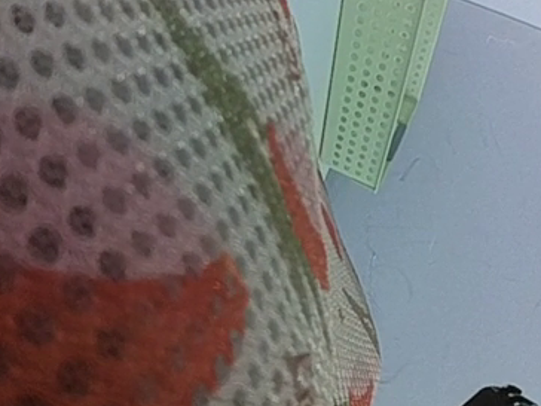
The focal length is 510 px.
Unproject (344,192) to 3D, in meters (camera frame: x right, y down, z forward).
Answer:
(0.112, -0.015, 0.768)

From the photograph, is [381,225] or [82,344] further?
[381,225]

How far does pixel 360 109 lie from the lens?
1.781 ft

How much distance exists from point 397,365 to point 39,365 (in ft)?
2.463

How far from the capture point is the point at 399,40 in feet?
1.500

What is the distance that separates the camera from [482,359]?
2.299 ft

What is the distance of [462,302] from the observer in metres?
0.716

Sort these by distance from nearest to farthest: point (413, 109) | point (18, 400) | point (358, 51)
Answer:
point (18, 400)
point (358, 51)
point (413, 109)

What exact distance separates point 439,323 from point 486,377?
0.116 metres

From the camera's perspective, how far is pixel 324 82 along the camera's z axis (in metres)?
0.521

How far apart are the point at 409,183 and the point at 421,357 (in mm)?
266

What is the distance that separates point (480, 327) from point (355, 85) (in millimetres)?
427

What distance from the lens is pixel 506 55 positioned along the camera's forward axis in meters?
0.733

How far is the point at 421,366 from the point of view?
720 millimetres

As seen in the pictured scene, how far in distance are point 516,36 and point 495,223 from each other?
310 millimetres

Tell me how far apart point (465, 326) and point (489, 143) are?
281 millimetres

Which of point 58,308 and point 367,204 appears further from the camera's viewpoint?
point 367,204

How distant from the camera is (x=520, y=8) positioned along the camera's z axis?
0.694 meters

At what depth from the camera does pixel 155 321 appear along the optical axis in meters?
0.056

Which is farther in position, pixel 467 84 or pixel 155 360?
pixel 467 84

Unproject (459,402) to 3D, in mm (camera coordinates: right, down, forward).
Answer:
(283, 310, 701)

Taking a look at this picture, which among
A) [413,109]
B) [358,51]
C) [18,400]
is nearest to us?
[18,400]

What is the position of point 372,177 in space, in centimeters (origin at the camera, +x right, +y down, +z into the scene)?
(12.3, -3.0, 60.6)
